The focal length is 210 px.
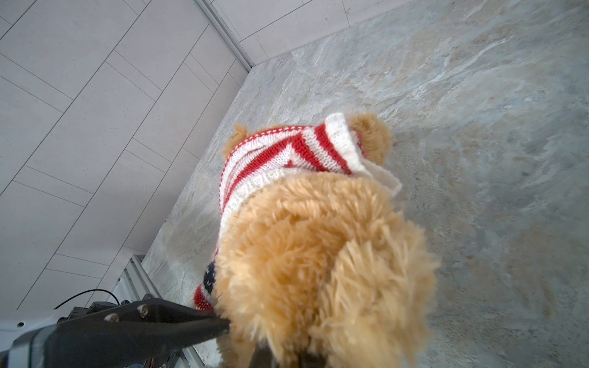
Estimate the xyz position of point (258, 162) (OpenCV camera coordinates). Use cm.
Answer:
(-1.9, -2.4, 15.2)

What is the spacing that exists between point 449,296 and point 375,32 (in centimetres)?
47.0

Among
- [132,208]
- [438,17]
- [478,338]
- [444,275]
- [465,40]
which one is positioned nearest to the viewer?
[478,338]

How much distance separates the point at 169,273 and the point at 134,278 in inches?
6.66

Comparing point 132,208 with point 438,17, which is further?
point 132,208

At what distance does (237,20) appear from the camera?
654 mm

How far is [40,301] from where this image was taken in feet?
1.71

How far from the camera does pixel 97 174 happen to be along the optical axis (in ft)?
1.83

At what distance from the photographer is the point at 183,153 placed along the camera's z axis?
69.4 cm

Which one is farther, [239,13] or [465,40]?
[239,13]

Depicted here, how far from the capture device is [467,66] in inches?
11.17

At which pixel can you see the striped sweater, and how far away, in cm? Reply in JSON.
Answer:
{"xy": [280, 152], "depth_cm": 14.8}

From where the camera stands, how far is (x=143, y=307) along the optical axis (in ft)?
0.45

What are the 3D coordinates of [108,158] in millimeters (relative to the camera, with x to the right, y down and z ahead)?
(-480, -104, 568)

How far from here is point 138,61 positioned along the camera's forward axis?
57.8 cm

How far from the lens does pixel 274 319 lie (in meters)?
0.08

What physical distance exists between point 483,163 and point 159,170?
747 millimetres

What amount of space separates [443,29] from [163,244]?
2.389 ft

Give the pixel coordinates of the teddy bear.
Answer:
(318, 254)
